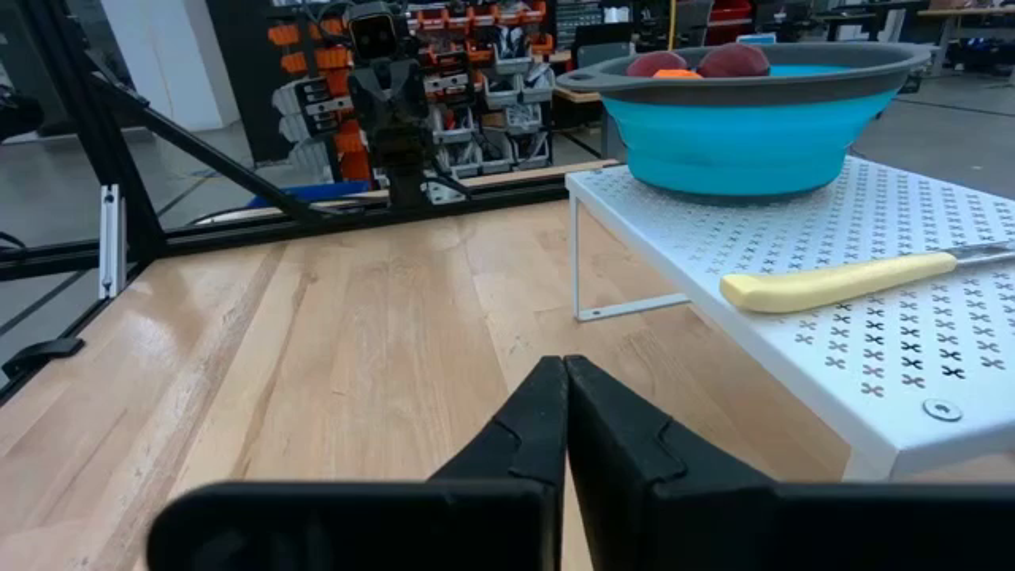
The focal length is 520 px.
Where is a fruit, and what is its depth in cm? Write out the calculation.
Position in the image: (735, 61)
Edge pixels: (701, 60), (766, 60)
Span in pixels = 766 - 701 = 65 px
Actual span ≈ 4.1 cm
Distance = focal length · actual span / span in pixels = 520 · 4.1 / 65 = 32.8 cm
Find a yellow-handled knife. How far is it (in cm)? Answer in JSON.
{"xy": [790, 292], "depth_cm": 20.8}
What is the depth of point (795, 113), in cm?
27.2
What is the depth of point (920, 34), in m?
4.97
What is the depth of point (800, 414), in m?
0.35
